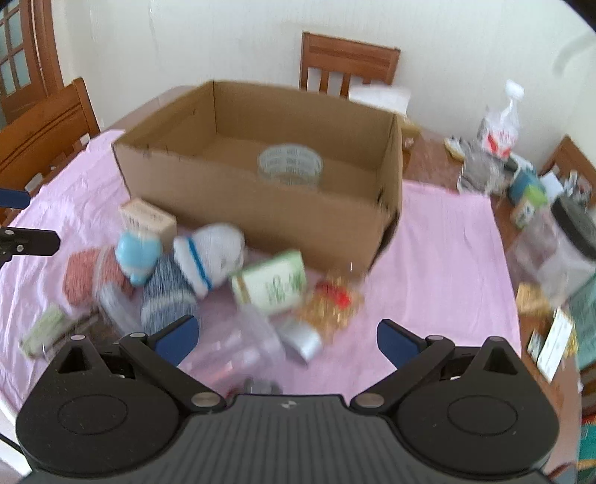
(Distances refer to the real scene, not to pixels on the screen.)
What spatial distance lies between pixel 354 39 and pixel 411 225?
3.167 ft

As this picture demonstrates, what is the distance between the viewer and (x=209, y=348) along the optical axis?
0.195m

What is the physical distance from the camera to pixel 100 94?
4.173 ft

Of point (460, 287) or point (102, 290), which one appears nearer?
point (102, 290)

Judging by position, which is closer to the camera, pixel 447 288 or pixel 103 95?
pixel 447 288

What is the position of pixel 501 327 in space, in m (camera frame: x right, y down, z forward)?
(0.246, 0.083, 0.243)

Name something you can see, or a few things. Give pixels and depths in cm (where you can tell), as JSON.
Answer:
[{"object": "gold packet", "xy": [332, 302], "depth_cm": 21.4}, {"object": "open cardboard box", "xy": [261, 209], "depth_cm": 23.2}, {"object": "water bottle", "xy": [501, 119]}, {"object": "clear tape roll", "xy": [291, 166]}, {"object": "light blue toy", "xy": [138, 257], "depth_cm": 21.8}]

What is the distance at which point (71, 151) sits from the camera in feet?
1.668

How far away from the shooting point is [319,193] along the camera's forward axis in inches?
7.94

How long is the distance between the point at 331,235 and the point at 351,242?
1.8 centimetres

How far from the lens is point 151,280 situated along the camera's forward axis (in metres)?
0.220

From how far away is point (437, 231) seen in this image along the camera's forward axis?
1.098 ft

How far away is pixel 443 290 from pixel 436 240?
0.255ft

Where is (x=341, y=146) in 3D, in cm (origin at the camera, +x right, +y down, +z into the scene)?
(7.8, -16.3, 38.8)

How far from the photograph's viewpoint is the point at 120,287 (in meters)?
0.229

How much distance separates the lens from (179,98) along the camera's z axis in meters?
0.311

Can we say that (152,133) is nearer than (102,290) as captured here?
No

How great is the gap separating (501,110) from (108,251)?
540 millimetres
